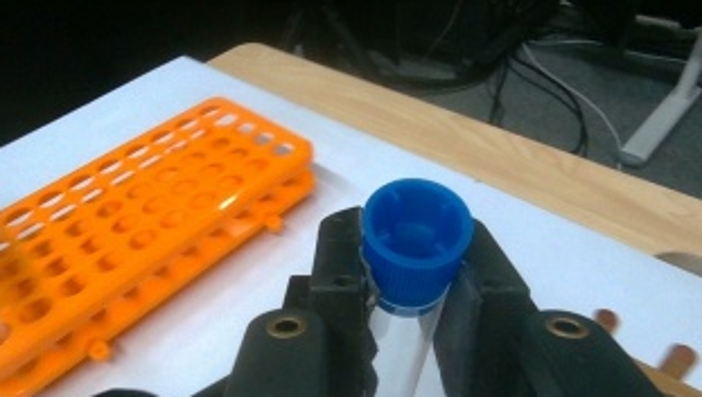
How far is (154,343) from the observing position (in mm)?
297

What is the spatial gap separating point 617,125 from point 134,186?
1483 mm

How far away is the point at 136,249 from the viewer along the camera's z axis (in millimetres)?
295

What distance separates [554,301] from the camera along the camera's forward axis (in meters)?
0.295

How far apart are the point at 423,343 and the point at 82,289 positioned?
9.47 inches

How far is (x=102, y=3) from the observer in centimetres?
111.7

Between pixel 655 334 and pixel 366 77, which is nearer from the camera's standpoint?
pixel 655 334

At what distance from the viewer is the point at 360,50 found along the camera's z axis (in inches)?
62.39

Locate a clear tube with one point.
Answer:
[398, 371]

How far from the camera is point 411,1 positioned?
1.510m

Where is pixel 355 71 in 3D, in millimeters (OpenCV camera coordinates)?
(15, -416, 1630)

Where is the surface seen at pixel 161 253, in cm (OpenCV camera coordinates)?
(-11.2, 3.3, 28.9)

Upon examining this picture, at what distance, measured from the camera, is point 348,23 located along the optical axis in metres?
1.601

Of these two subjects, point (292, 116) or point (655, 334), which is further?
point (292, 116)

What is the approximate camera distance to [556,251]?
0.323 m

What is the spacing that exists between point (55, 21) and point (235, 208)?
976 mm

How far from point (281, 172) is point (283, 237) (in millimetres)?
49

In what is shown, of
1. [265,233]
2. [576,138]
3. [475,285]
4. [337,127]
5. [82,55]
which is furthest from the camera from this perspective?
[576,138]
